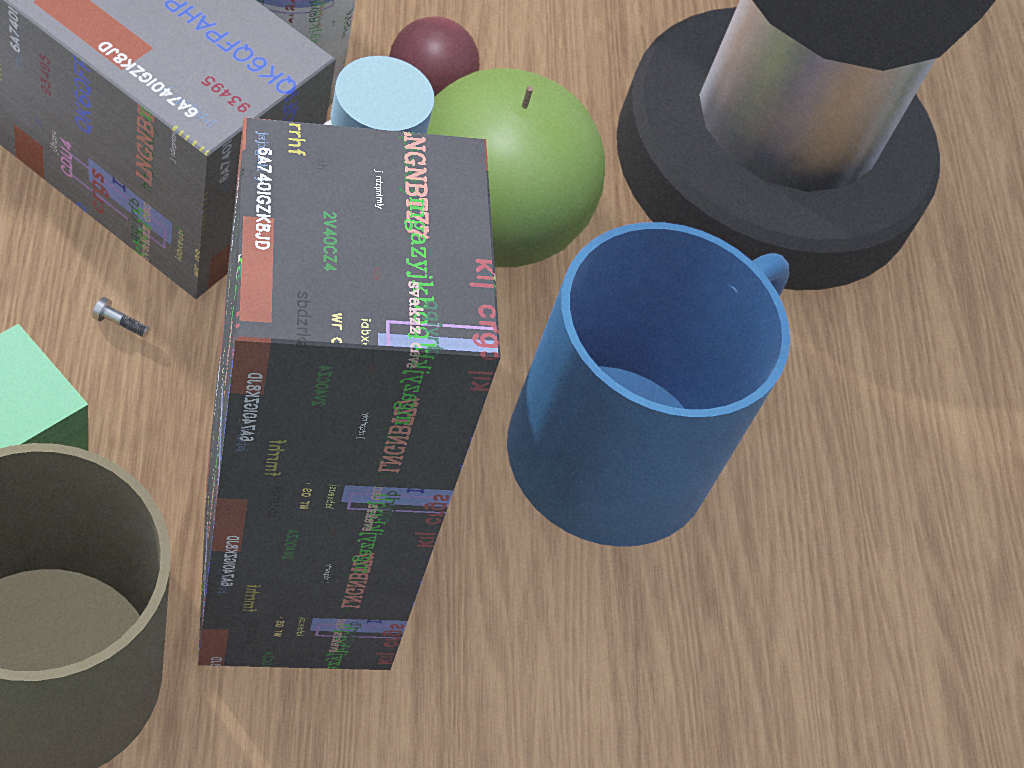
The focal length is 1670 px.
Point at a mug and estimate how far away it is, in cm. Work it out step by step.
Location: (663, 349)
Edge pixels: (590, 541), (707, 234)
Size in pixels = √((707 − 590)² + (541 − 234)²) = 329 px
Actual size ≈ 12.4 cm
Depth = focal length × actual size / size in pixels = 1670 × 12.4 / 329 = 62.9 cm
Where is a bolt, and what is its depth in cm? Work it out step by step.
Location: (118, 317)
Edge pixels: (95, 306), (148, 332)
Size in pixels = √((148 − 95)² + (332 − 306)²) = 59 px
Actual size ≈ 2.2 cm
Depth = focal length × actual size / size in pixels = 1670 × 2.2 / 59 = 62.3 cm
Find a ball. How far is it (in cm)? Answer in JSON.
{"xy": [437, 50], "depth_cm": 71.1}
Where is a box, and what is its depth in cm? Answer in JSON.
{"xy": [342, 387], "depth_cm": 43.5}
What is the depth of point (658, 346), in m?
0.66
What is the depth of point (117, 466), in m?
0.52
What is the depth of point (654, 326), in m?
0.65
